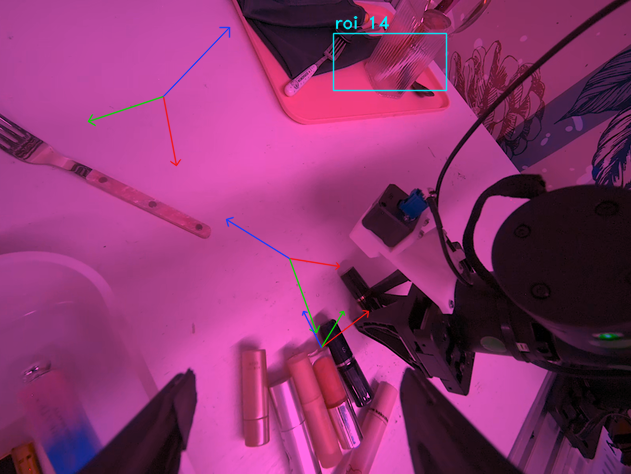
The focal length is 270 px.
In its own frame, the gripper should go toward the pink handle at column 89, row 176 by 0.19 m left and 0.02 m up.
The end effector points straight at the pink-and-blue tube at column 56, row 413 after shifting 0.15 m left and 0.08 m down.
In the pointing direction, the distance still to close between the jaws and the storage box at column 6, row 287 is 0.07 m.
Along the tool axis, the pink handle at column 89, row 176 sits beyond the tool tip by 0.17 m.
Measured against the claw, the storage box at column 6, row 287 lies left.
